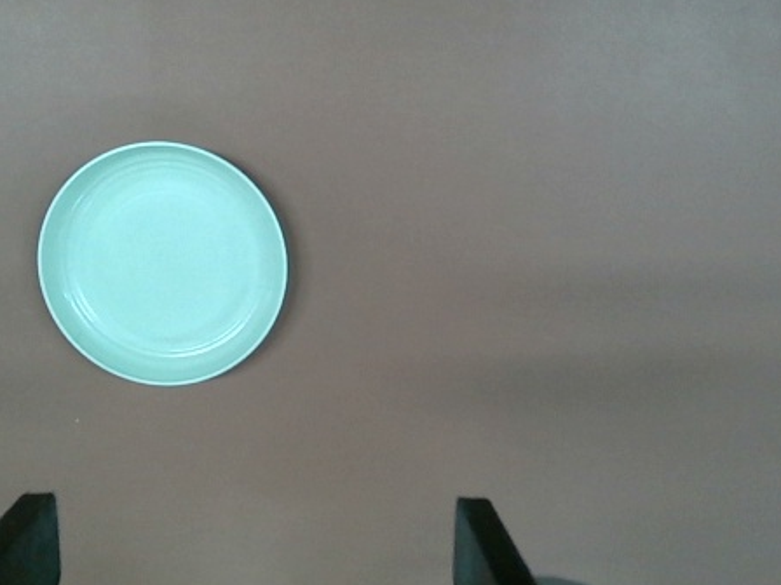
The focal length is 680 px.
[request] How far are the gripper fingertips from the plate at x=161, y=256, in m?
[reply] Around 0.412 m to the plate at x=161, y=256.
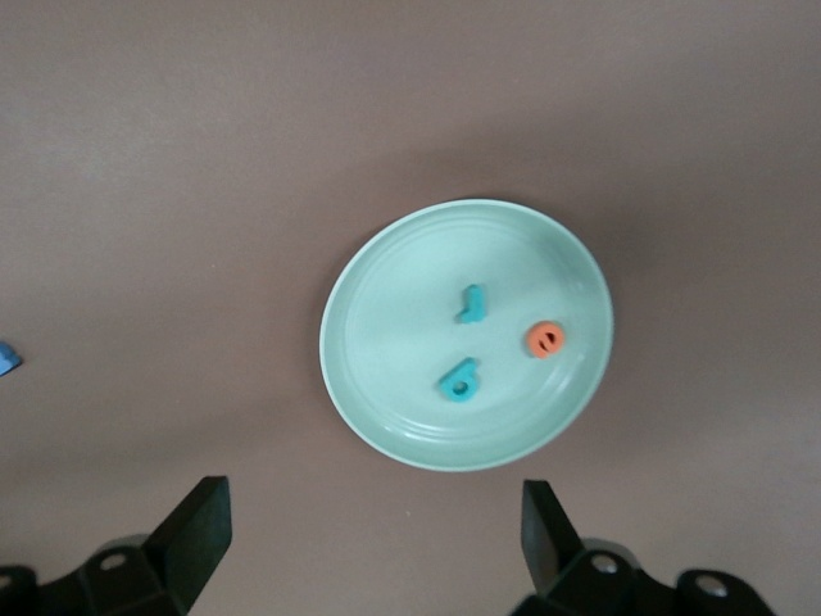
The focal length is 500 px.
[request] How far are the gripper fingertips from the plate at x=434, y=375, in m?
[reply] Around 0.198 m to the plate at x=434, y=375.
